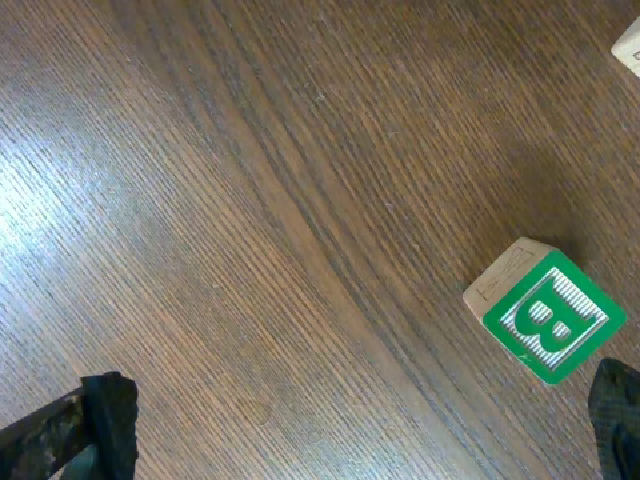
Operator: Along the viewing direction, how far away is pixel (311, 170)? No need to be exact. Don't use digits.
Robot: Eighteen centimetres
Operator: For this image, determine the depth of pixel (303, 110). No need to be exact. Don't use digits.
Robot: Eighteen centimetres
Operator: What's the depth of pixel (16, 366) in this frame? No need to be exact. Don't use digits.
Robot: Twenty-two centimetres
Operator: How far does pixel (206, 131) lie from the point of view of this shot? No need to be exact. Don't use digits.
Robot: Nineteen centimetres
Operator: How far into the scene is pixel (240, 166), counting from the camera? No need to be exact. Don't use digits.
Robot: Nineteen centimetres
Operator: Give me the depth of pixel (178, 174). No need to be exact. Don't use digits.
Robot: Nineteen centimetres
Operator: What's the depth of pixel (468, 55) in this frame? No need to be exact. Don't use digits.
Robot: Seventeen centimetres
